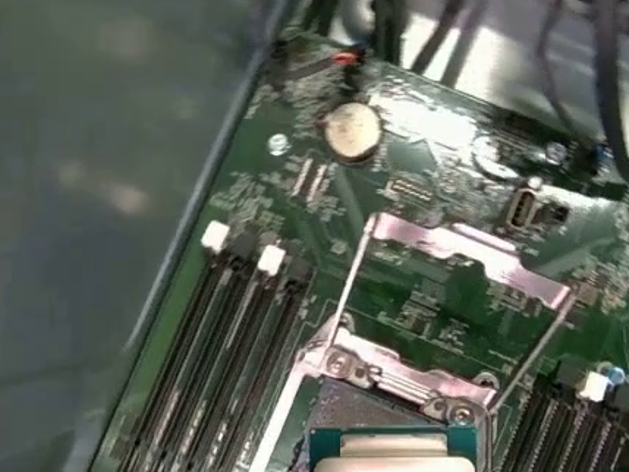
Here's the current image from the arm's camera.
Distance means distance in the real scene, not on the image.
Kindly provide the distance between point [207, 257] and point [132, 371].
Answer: 5.0 cm
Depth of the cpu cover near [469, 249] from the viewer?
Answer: 20.3 cm
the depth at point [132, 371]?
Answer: 21.2 cm
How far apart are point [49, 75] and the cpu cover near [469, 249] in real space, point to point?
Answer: 14.2 cm
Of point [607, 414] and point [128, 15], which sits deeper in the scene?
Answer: point [607, 414]
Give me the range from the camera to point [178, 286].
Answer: 21.4 cm
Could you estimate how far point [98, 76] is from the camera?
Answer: 12.9 cm
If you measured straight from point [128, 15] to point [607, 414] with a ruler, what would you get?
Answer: 18.2 cm
